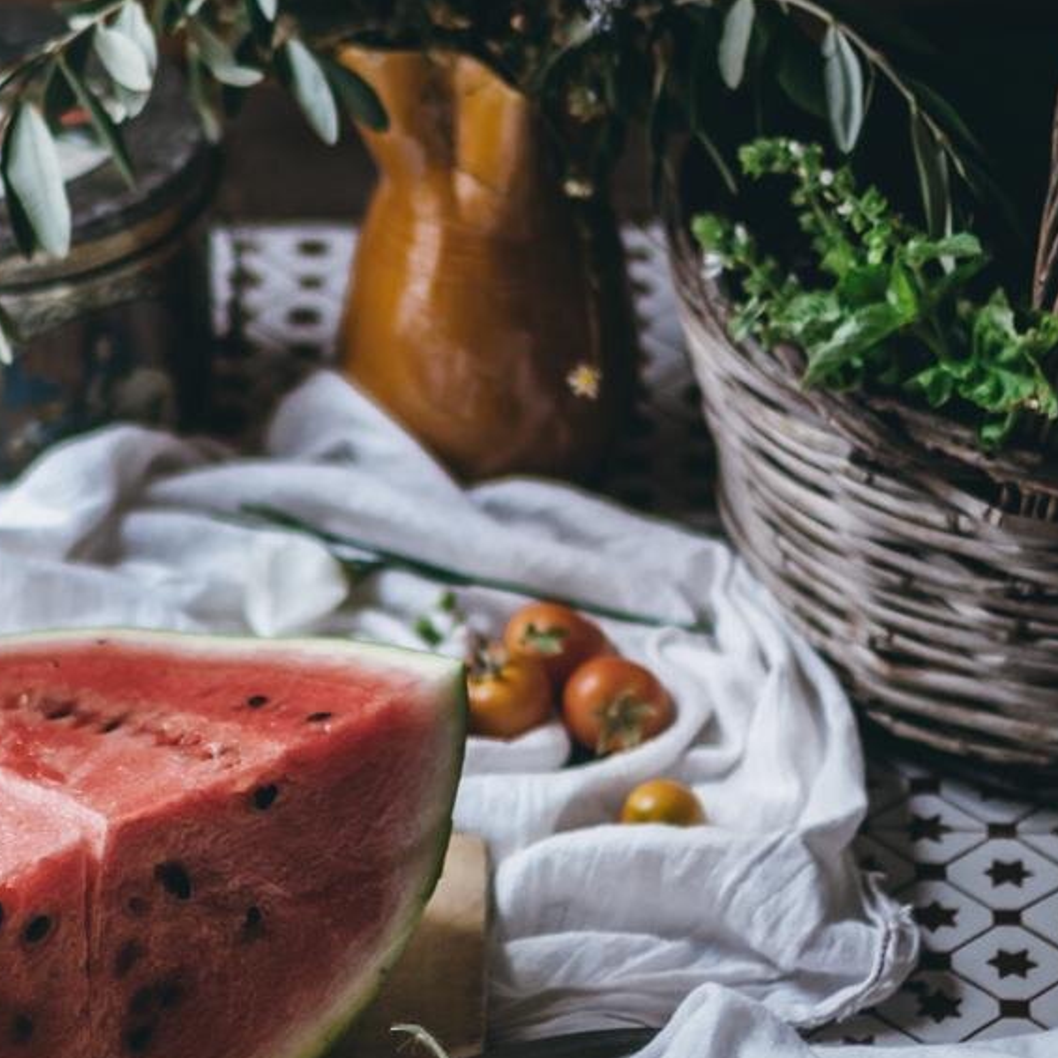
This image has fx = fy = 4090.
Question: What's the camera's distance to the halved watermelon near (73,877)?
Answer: Depth: 1.26 meters.

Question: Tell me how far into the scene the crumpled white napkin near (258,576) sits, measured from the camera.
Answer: Maybe 1.48 meters.

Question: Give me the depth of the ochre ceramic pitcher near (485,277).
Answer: The camera is 1.50 meters from the ochre ceramic pitcher near (485,277).

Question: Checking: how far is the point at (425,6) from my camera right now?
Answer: Depth: 1.42 meters.

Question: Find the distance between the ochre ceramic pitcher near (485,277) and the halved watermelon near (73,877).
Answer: Somewhere around 0.34 meters.

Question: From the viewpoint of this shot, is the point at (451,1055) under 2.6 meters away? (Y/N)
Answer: Y

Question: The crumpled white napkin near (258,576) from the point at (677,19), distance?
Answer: roughly 0.25 meters

